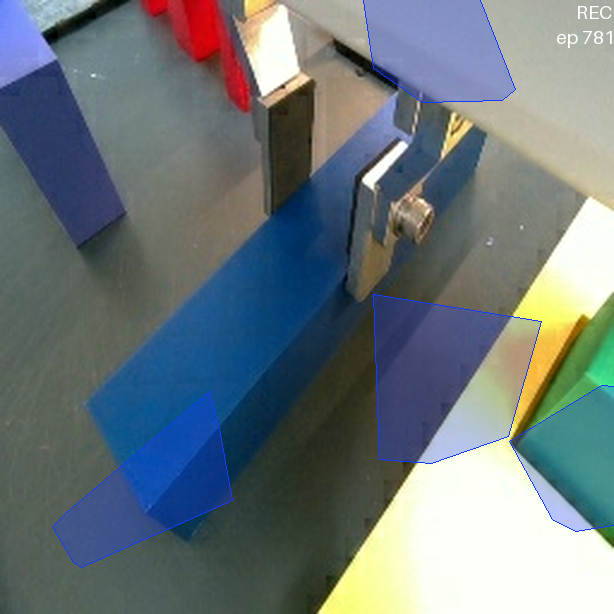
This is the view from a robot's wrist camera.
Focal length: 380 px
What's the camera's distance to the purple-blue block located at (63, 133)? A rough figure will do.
17 cm.

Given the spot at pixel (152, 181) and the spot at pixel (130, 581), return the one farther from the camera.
The spot at pixel (152, 181).

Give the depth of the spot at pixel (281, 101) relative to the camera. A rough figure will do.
14 cm.

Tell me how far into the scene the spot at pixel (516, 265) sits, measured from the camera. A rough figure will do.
18 cm.

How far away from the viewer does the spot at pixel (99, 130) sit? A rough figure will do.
24 cm.

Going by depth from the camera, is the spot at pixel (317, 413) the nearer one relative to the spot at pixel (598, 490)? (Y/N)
N.

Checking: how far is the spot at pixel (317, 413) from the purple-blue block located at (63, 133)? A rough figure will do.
15 cm.

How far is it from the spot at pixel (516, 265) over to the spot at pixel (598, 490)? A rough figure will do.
12 cm.

